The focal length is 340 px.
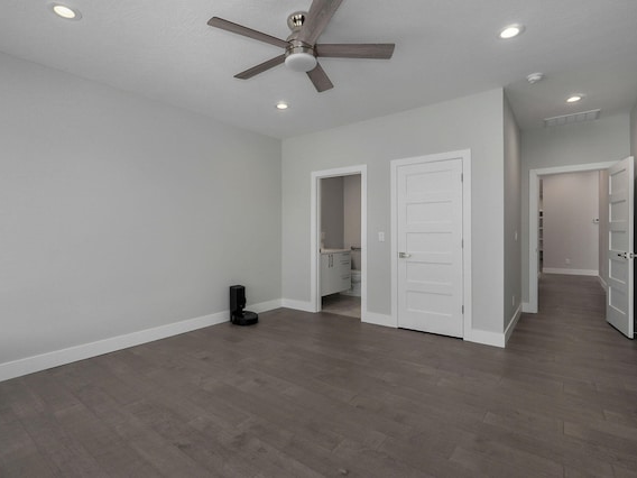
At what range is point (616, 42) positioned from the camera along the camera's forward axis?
270 cm

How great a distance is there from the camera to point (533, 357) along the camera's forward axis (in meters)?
3.28

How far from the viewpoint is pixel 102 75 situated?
3.18m

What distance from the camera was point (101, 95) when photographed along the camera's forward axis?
11.0 feet

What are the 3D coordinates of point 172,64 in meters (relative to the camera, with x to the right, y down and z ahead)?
(-1.31, -1.56, 2.99)

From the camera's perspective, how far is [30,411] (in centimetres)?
228

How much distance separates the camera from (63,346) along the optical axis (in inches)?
122

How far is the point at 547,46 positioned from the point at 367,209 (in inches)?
96.4

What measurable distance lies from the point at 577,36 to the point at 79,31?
380 centimetres

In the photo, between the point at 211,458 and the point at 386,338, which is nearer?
the point at 211,458

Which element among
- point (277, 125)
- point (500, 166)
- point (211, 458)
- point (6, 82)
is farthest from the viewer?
point (277, 125)

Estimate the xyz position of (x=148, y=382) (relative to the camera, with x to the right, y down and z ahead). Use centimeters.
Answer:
(-140, 117, 273)

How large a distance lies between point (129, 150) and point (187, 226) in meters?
1.05

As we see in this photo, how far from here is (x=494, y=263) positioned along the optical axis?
3.64 metres

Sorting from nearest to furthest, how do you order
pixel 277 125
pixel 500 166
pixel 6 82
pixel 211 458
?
pixel 211 458, pixel 6 82, pixel 500 166, pixel 277 125

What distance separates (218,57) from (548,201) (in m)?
10.1

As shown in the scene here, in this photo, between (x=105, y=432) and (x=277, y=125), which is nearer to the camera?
(x=105, y=432)

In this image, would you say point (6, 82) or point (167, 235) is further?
point (167, 235)

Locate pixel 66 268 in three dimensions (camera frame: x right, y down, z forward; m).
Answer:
(-2.37, 0.28, 3.11)

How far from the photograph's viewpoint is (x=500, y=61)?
2.99m

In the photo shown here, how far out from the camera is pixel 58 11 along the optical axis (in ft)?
7.42

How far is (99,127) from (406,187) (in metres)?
3.45

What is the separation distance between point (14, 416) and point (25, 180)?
6.21 ft
